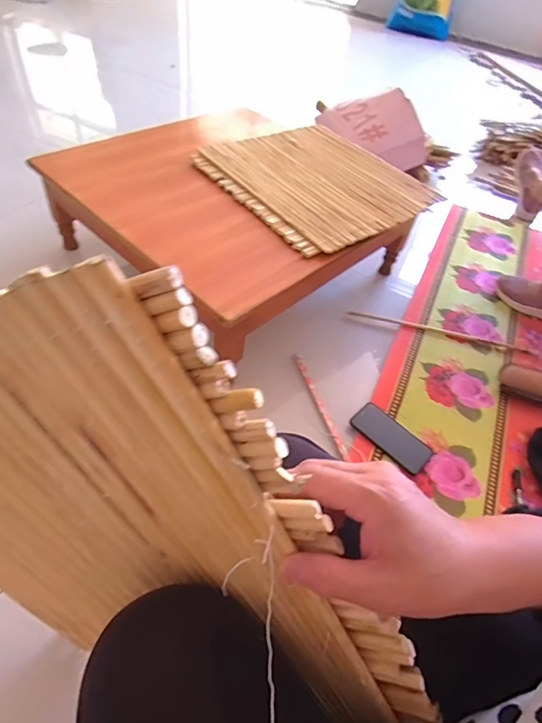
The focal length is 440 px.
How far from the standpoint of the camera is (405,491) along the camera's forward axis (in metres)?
0.245

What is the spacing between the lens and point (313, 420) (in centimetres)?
90.5

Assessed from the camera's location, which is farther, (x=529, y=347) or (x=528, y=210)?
(x=528, y=210)

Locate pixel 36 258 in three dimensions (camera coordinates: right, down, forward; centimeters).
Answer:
(-60.7, -26.8, 114.0)

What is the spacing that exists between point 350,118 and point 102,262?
154.9 cm

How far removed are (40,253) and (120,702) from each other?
3.741 ft

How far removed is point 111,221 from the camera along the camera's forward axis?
866 millimetres

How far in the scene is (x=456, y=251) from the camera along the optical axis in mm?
1351

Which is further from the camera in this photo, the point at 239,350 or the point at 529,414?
the point at 529,414

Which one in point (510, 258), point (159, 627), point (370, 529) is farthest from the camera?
point (510, 258)

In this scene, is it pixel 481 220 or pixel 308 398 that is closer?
pixel 308 398

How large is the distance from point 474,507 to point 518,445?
0.626 ft

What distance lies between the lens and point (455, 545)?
24.0 cm

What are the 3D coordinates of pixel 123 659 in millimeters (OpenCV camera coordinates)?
(-89, 180, 265)

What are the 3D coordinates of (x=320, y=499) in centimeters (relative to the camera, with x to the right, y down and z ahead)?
(2.7, 7.7, 24.5)

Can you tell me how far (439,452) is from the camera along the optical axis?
88.9 cm

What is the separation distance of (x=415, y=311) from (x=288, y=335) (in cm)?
34.8

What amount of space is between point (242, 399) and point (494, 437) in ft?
2.897

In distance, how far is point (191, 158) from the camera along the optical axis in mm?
1054

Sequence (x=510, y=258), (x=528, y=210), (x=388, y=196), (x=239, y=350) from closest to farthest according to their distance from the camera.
(x=239, y=350) → (x=388, y=196) → (x=510, y=258) → (x=528, y=210)

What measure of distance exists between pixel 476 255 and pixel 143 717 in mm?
1412

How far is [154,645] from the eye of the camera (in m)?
0.274

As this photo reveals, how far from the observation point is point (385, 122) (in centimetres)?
140.9
